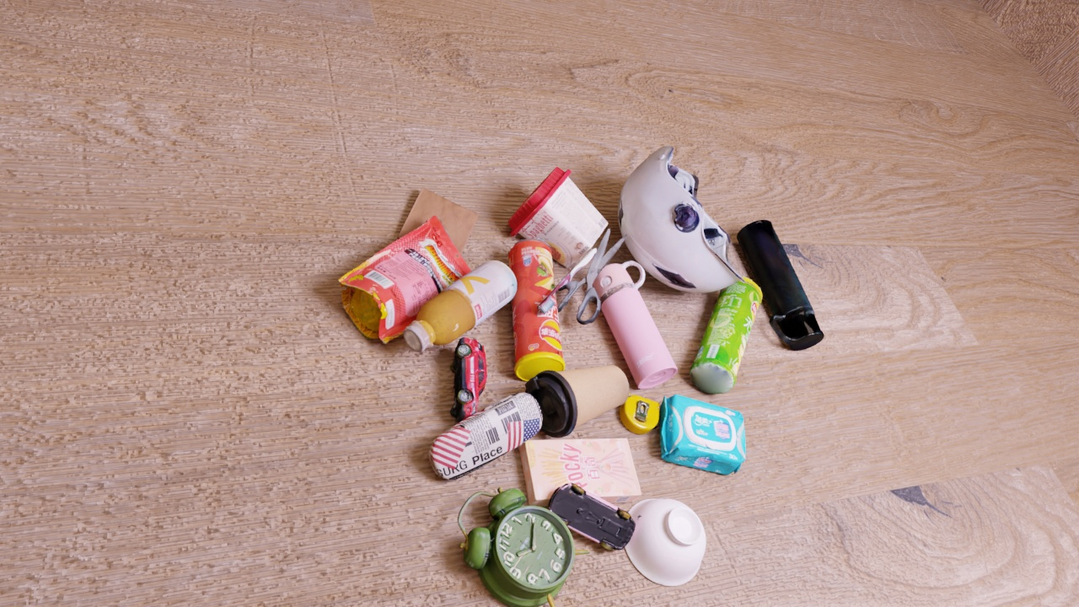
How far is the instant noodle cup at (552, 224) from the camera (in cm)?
124.5
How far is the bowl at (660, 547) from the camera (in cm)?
101.3
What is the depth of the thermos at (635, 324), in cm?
119.3
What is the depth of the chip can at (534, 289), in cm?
114.2
